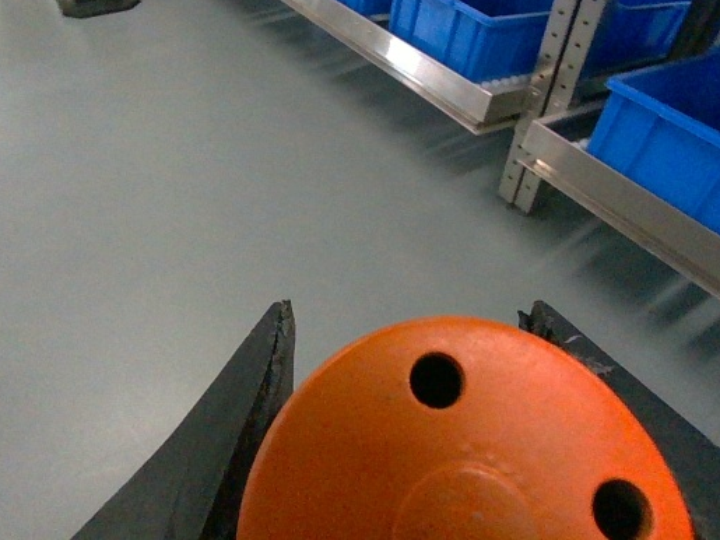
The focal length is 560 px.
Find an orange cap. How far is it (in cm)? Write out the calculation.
Pixel: (448, 427)
Endpoints: (271, 428), (642, 428)
Span in the image = 642 − 271 = 371 px
Real span ≈ 4.3 cm
Distance = focal length × real span / span in the image = 560 × 4.3 / 371 = 6.5 cm
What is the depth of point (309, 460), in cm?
6.3
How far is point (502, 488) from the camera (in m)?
0.060
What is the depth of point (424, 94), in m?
1.416
